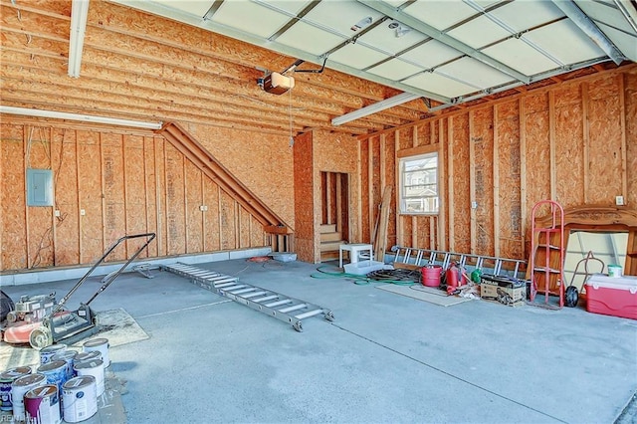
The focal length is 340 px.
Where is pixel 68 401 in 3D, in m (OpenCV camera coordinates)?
(-1.48, 1.12, 1.99)

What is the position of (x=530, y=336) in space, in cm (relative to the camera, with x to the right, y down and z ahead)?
(212, 125, 336)

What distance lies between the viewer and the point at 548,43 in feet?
12.0

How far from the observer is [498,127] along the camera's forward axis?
5.84m

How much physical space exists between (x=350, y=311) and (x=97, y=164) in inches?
246

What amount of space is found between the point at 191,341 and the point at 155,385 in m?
0.81

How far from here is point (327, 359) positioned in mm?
2895

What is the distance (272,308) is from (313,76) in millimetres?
3190

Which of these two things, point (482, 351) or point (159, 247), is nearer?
point (482, 351)

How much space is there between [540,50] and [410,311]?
3404 mm

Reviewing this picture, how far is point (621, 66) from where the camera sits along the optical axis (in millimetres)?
4461

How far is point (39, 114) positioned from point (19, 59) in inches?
89.1

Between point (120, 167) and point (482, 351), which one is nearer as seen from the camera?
point (482, 351)

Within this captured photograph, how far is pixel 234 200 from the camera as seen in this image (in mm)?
8727

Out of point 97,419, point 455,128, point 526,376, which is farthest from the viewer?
point 455,128

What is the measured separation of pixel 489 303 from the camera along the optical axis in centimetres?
457

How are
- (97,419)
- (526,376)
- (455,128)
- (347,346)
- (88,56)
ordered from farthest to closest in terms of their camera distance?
1. (455,128)
2. (88,56)
3. (347,346)
4. (526,376)
5. (97,419)

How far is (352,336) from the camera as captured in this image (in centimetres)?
339

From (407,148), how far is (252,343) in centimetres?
553

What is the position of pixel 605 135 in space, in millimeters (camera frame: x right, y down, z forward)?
(4014, -1064, 4695)

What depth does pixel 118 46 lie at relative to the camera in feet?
12.7

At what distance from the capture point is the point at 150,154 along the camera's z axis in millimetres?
7656

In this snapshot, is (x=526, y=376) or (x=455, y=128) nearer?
(x=526, y=376)
